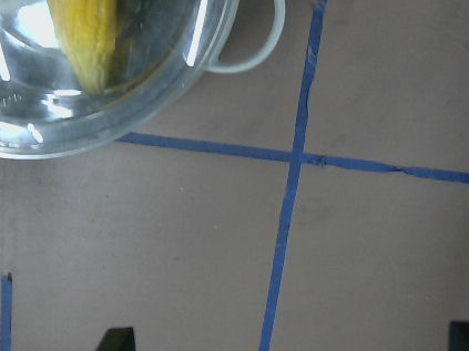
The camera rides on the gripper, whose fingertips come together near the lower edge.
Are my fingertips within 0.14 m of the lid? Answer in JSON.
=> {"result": false}
